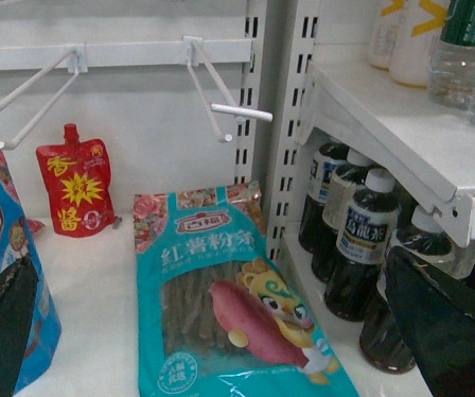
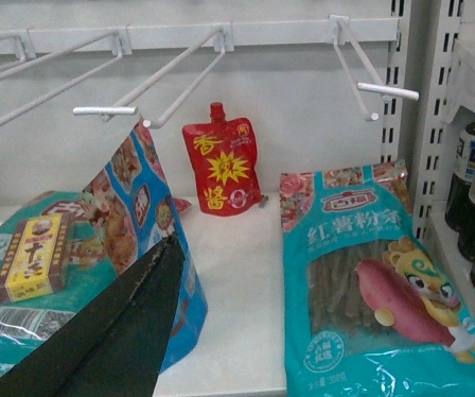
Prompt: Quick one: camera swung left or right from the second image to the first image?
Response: right

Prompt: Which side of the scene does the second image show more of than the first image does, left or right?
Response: left

